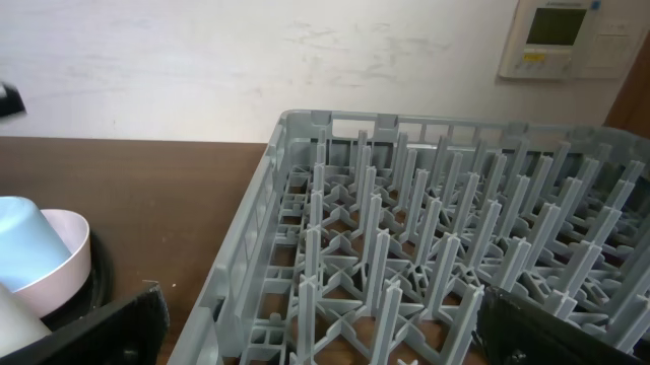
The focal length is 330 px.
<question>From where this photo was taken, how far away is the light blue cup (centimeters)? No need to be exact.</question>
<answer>26</answer>
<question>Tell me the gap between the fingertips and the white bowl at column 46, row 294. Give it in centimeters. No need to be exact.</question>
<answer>28</answer>
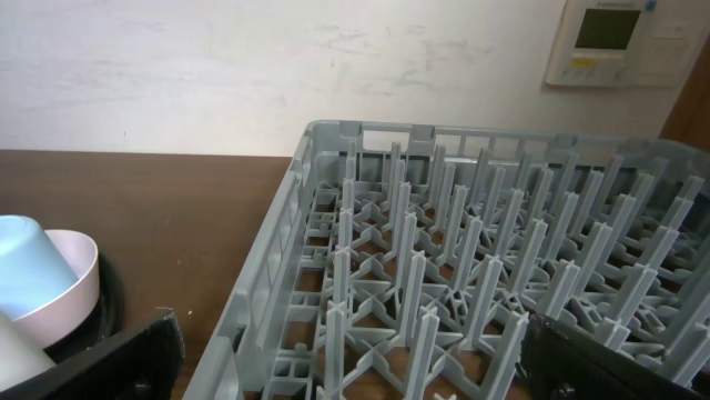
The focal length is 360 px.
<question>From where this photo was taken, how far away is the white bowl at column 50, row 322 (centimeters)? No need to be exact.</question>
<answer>26</answer>
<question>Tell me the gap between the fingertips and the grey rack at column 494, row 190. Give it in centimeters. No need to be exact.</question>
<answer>38</answer>
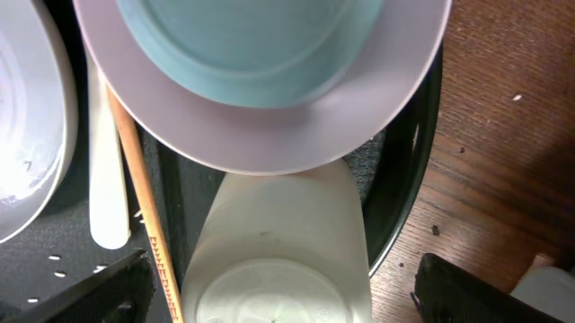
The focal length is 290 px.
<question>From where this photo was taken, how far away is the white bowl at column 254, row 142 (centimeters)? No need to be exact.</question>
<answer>12</answer>
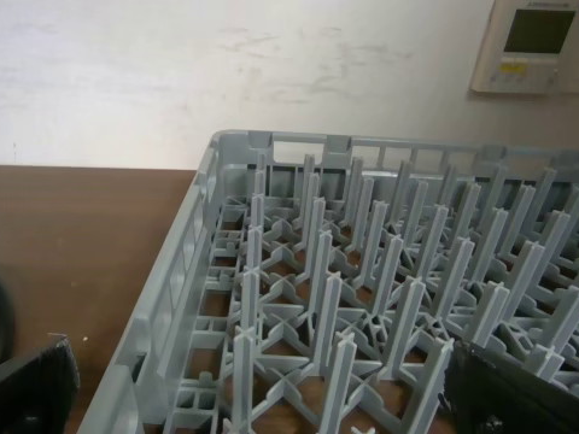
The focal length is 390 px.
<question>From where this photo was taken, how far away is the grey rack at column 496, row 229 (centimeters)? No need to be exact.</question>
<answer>36</answer>
